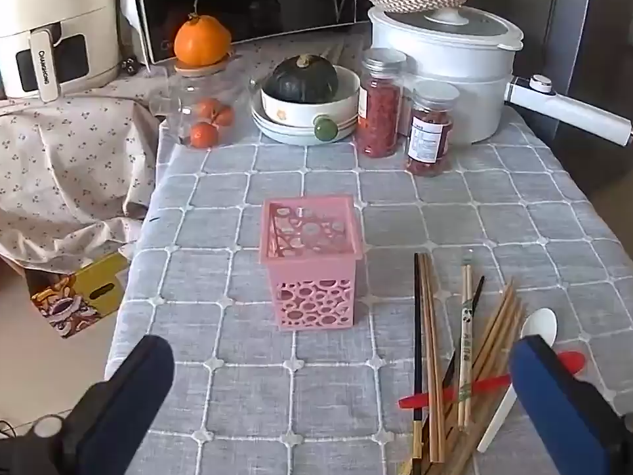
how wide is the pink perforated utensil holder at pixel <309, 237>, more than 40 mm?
Yes
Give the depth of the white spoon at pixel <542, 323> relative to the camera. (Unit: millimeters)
343 mm, roughly.
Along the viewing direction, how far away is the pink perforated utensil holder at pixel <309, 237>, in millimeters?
Approximately 369 mm.
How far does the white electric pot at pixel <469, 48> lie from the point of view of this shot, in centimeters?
Roughly 46 cm from the viewpoint.
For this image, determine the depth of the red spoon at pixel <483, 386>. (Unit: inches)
It's roughly 12 in from the lens.
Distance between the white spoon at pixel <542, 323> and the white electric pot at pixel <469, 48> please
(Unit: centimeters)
About 34 cm.
